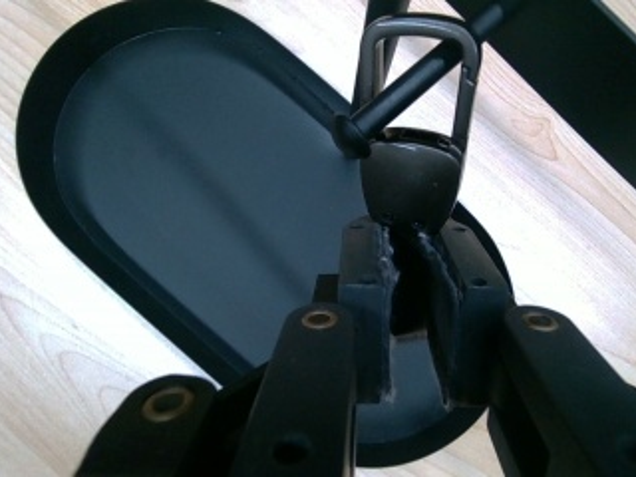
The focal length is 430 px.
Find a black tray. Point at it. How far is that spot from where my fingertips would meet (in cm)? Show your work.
Where the fingertips would meet: at (402, 271), depth ≈ 11.2 cm
Black tray: at (191, 183), depth ≈ 25.0 cm
Ahead = object depth - fingertip depth = 25.0 - 11.2 = 13.8 cm
Right of the fingertips ≈ -11.1 cm
Down from the fingertips ≈ -4.1 cm
Total distance = √(ahead² + right² + down²) = √(13.8² + (-11.1)² + (-4.1)²) = 18.2 cm
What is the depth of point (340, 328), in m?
0.07
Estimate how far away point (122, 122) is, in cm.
24.8
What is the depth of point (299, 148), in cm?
25.7
